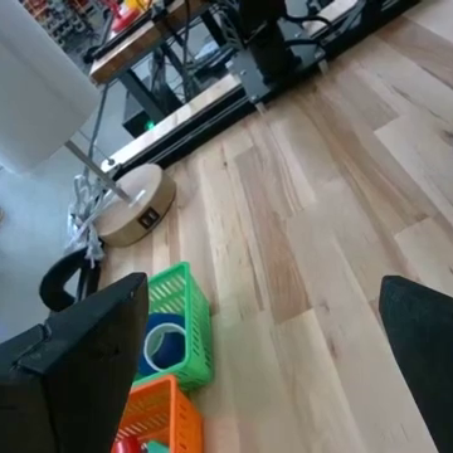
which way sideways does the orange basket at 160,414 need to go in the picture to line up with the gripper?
right

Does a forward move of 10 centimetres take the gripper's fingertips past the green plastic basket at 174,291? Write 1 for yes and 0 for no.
0

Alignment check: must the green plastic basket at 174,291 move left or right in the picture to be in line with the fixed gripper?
right

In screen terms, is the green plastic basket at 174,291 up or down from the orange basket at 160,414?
up

